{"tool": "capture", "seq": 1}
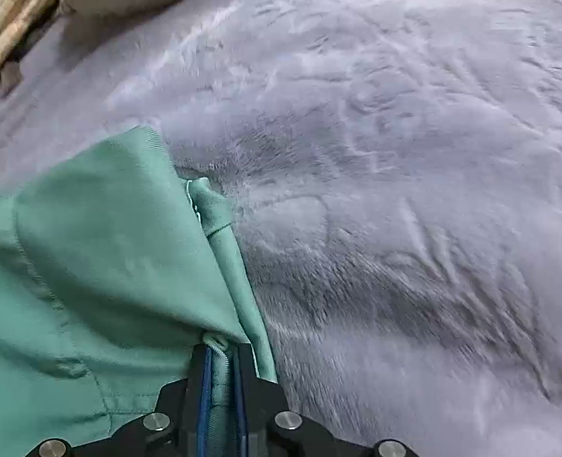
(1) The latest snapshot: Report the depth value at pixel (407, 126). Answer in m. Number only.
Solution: 0.123
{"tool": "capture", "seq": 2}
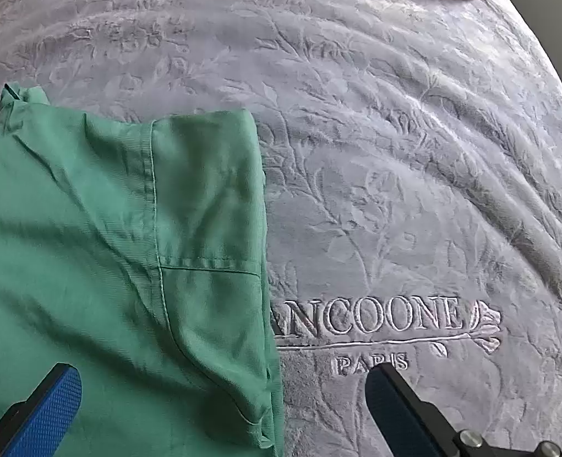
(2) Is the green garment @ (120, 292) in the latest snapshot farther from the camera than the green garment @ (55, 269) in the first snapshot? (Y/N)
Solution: Y.
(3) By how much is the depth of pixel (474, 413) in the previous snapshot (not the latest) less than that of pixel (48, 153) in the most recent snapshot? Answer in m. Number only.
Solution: 0.132
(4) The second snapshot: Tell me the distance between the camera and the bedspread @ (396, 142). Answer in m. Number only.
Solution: 0.303
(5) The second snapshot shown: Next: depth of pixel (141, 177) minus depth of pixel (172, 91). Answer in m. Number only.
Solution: -0.061
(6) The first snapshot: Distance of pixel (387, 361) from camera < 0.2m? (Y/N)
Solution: Y.
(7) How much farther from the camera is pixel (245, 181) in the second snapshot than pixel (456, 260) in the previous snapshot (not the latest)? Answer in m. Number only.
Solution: 0.119
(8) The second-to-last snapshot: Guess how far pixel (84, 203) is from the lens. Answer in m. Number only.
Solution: 0.130
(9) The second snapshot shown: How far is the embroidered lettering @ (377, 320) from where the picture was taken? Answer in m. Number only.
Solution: 0.248
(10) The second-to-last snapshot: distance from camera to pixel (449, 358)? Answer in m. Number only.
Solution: 0.097
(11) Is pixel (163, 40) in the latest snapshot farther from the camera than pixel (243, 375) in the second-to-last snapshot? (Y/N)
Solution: Y.
